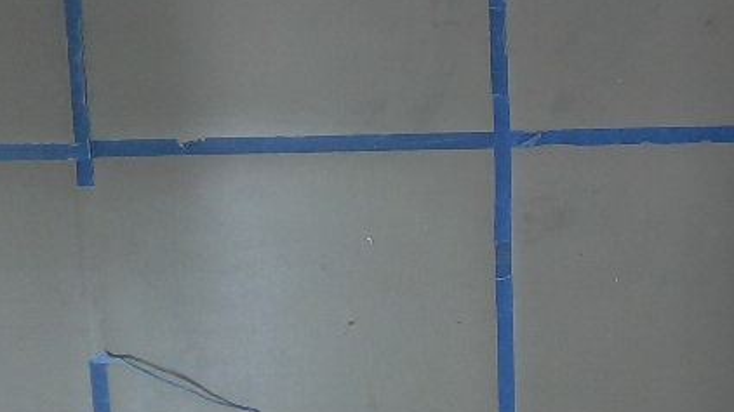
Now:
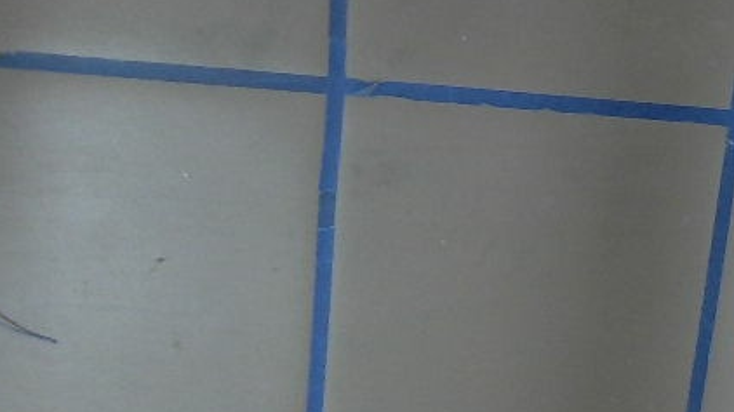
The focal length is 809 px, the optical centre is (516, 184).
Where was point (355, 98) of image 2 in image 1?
[521, 149]
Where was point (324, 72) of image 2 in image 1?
[490, 127]
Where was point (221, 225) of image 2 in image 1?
[404, 284]
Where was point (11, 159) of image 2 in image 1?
[207, 240]
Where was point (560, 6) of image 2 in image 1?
[710, 39]
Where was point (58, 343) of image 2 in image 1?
out of view
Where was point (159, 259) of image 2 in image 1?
[348, 323]
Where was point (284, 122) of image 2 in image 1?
[456, 180]
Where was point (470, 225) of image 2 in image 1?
[641, 261]
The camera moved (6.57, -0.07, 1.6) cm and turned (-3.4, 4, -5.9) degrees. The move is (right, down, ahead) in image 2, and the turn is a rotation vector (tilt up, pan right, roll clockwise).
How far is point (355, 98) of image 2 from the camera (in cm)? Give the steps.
In image 1: (521, 149)
Lens distortion: small
Without the rotation = (521, 149) rotated by (3.4, -4, 5.9) degrees = (471, 98)
Parallax in x = 471 - 355 = 116 px
Pixels from centre = 471 - 516 = -45 px
Depth = (focal length * move right - pixels from centre * move ahead) / parallax = (809 * 6.57 - (-45) * 1.6) / 116 = (5315.13 - (-72)) / 116 = 5387.13 / 116 = 46.4 cm
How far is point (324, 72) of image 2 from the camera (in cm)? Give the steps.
In image 1: (490, 127)
Lens distortion: small
Without the rotation = (490, 127) rotated by (3.4, -4, 5.9) degrees = (442, 73)
Parallax in x = 442 - 324 = 118 px
Pixels from centre = 442 - 516 = -74 px
Depth = (focal length * move right - pixels from centre * move ahead) / parallax = (809 * 6.57 - (-74) * 1.6) / 118 = (5315.13 - (-118.4)) / 118 = 5433.53 / 118 = 46.0 cm
